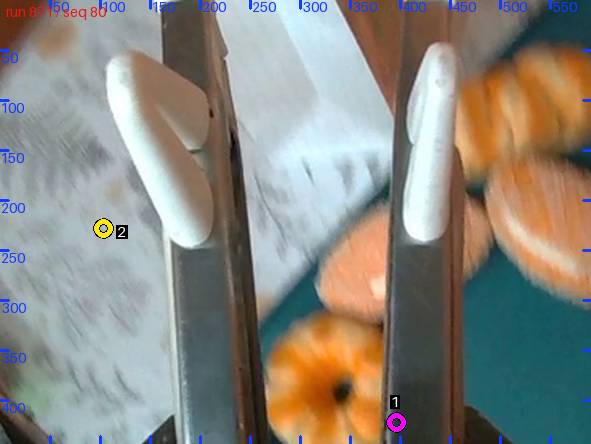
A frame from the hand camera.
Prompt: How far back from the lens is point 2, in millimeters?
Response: 510 millimeters

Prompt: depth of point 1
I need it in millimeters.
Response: 74 millimeters

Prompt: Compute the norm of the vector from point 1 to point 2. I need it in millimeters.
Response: 468 millimeters

